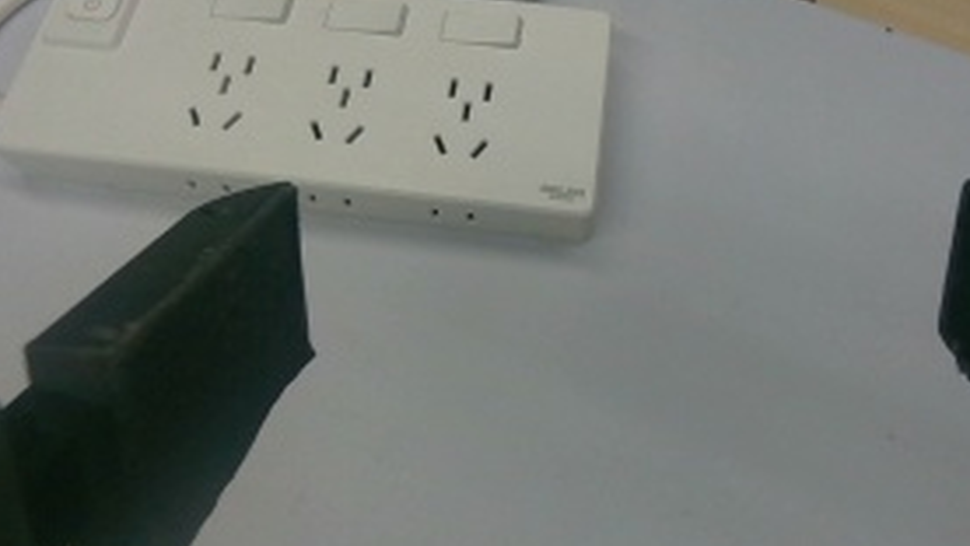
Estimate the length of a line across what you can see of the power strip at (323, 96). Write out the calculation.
Real span: about 20.9 cm
Endpoints: (26, 63), (601, 127)
Span in the image = sqrt((601 - 26)^2 + (127 - 63)^2) = 579 px
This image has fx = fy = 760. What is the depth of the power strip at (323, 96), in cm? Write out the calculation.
Distance from the camera = focal length * real span / span in the image = 760 * 20.9 / 579 = 27.4 cm
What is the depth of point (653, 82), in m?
0.304
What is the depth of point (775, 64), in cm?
30.9
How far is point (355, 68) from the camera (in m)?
0.276
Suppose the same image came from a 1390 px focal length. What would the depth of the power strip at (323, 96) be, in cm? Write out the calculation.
Distance from the camera = focal length * real span / span in the image = 1390 * 20.9 / 579 = 50.2 cm
